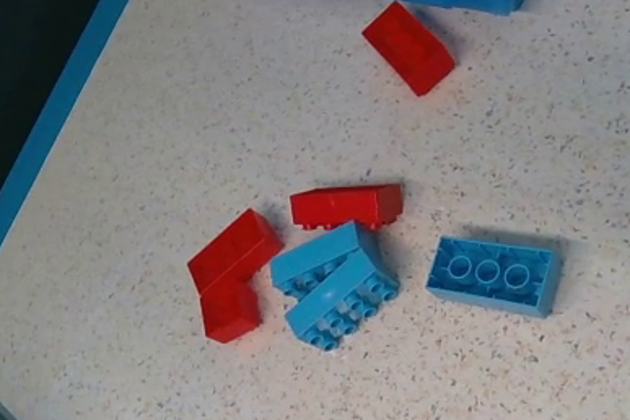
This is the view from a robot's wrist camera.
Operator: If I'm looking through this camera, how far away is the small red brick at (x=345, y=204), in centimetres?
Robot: Somewhere near 38.7 centimetres.
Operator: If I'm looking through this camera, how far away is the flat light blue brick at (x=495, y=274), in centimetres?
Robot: Somewhere near 33.9 centimetres.
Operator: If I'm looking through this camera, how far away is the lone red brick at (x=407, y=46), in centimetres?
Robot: Somewhere near 41.1 centimetres.
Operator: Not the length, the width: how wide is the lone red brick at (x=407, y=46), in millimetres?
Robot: Roughly 33 millimetres.
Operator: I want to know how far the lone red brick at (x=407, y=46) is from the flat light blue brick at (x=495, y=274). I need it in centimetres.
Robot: Close to 17.1 centimetres.
